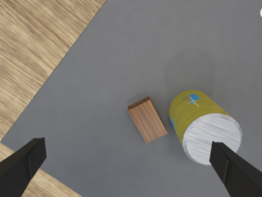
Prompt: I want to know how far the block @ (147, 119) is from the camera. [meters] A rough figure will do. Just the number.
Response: 0.35

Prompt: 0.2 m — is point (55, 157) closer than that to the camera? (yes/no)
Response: No

